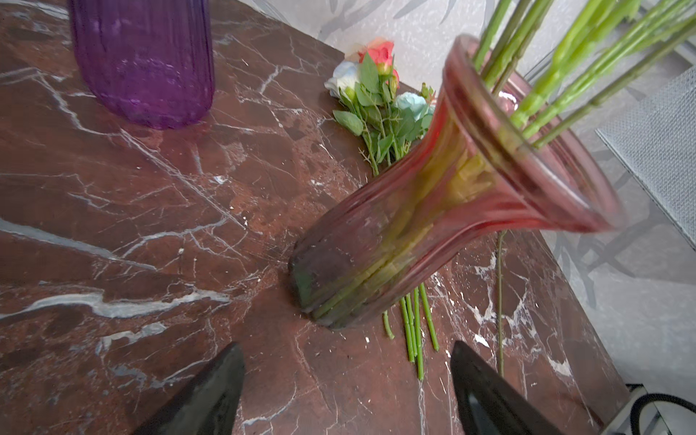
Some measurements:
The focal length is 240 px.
If the arm swaps the places of the purple vase @ (143, 46) and the red vase @ (472, 185), which way does the purple vase @ (143, 46) travel in the image, right or left?

right

Which edge of the image, left or right, should be trimmed inward to remove the red vase @ (472, 185) while keeping the purple vase @ (143, 46)?

right

